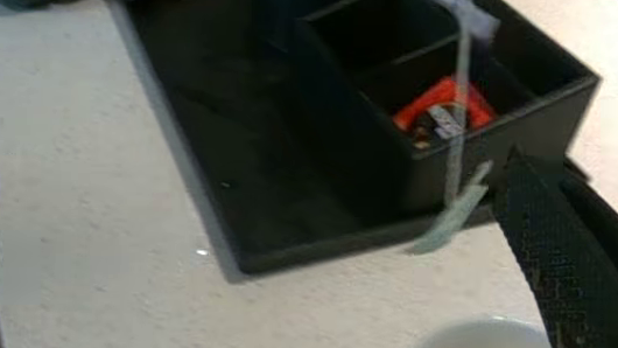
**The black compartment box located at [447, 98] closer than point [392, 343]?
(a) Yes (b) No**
b

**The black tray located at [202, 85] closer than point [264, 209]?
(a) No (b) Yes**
a

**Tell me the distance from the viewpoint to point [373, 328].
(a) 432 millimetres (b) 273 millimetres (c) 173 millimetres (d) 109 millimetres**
a

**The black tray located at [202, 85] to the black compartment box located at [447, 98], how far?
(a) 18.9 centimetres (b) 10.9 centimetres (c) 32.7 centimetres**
a

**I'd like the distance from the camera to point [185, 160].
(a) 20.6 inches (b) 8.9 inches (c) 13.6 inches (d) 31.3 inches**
a

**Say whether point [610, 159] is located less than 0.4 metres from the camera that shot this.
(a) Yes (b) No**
b

